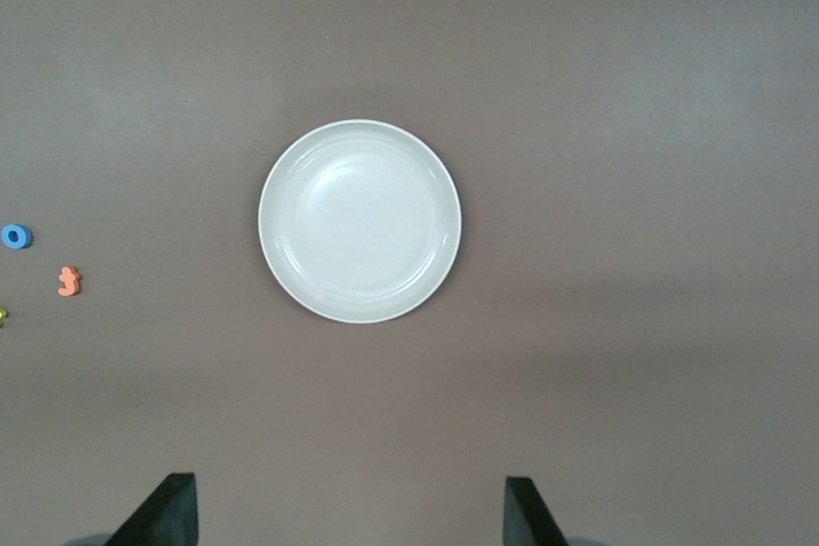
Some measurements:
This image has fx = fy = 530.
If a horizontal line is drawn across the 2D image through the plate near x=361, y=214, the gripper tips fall below it.
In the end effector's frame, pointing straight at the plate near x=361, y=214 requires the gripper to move up.
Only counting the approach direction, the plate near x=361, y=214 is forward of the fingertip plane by 14.9 inches.
